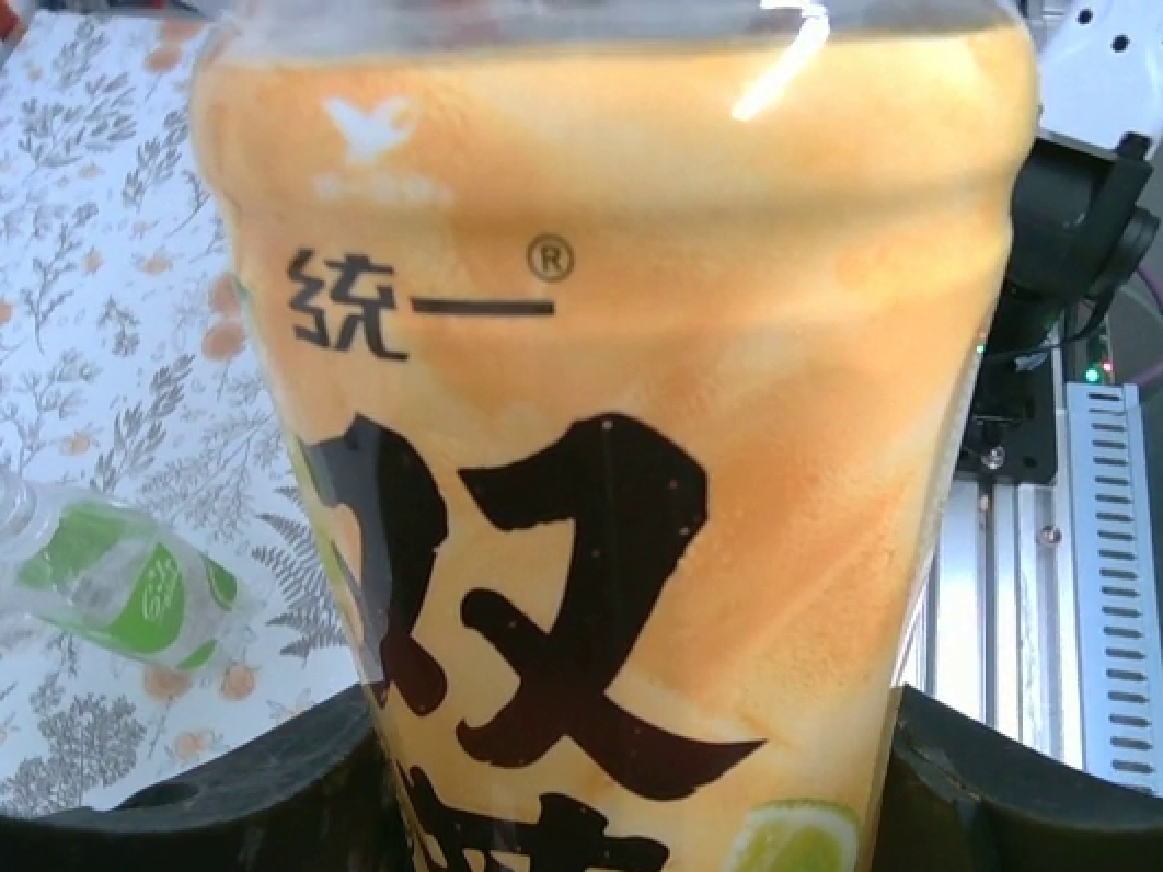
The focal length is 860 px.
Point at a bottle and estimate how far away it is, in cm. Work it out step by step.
Position in the image: (71, 557)
Endpoints: (63, 628), (115, 505)
Apparent size = sqrt((115 - 63)^2 + (628 - 505)^2) = 134 px
Real size: about 5.6 cm
Distance from the camera = focal length * real size / apparent size = 860 * 5.6 / 134 = 35.9 cm
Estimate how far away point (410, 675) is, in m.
0.074
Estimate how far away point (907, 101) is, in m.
0.053
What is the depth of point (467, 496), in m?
0.063
